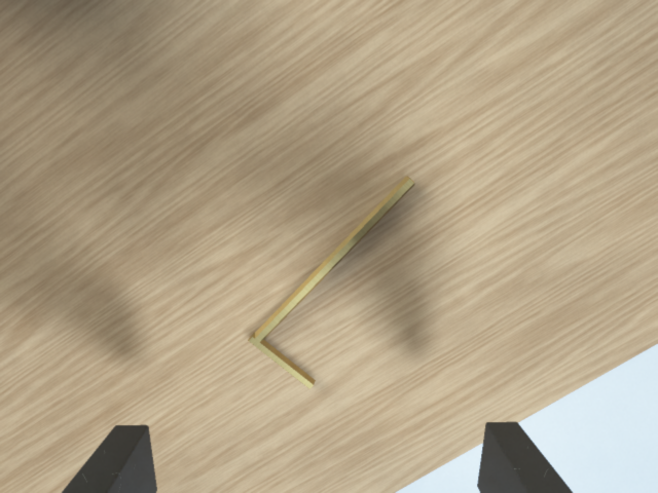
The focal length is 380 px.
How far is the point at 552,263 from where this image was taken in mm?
142

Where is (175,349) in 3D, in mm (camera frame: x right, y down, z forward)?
(-59, 39, 144)

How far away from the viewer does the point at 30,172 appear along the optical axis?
0.411 feet

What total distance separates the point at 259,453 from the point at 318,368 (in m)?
0.046

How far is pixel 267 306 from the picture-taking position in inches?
5.55

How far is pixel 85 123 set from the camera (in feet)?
0.402

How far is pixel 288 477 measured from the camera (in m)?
0.161

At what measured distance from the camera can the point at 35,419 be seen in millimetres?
148

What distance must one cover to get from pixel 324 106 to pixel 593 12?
0.301 ft

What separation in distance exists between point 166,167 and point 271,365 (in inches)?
3.25

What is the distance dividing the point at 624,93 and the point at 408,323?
0.357ft

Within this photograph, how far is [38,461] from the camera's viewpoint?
0.153m

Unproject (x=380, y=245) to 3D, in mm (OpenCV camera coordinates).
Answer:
(19, 0, 137)

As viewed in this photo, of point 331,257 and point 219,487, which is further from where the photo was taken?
point 219,487

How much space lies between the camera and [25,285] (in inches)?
5.30

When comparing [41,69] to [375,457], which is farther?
[375,457]
